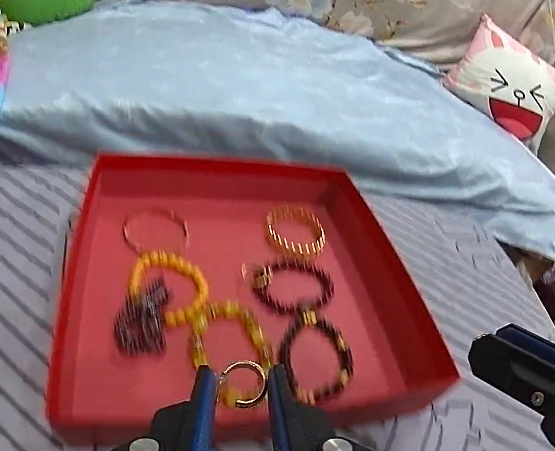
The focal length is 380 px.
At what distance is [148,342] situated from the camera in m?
0.224

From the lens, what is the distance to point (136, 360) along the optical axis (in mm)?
217

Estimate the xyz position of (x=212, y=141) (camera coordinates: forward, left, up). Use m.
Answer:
(0.465, 0.080, 0.107)

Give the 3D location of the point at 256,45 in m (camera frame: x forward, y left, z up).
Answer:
(0.791, 0.038, 0.409)

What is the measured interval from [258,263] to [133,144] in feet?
0.810

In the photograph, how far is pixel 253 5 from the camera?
105.8cm

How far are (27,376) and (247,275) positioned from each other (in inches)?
7.18

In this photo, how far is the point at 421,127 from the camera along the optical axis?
2.113ft

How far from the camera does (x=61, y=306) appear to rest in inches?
7.09

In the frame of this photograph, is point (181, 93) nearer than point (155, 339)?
No

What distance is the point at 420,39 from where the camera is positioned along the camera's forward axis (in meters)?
1.140

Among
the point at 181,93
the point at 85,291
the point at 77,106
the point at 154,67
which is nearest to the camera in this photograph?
the point at 85,291

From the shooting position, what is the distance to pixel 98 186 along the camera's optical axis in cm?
30.8

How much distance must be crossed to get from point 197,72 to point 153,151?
7.04 inches

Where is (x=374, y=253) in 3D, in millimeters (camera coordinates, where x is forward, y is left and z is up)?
(317, -83, -22)

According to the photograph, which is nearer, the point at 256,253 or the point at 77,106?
the point at 256,253

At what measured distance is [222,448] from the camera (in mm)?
188

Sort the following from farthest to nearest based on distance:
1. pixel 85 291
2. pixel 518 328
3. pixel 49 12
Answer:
pixel 49 12, pixel 85 291, pixel 518 328

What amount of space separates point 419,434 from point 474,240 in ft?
0.987

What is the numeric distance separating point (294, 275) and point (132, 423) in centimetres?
19.1

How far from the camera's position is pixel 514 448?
0.224 m

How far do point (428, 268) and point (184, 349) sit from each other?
0.259m

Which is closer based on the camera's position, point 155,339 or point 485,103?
point 155,339
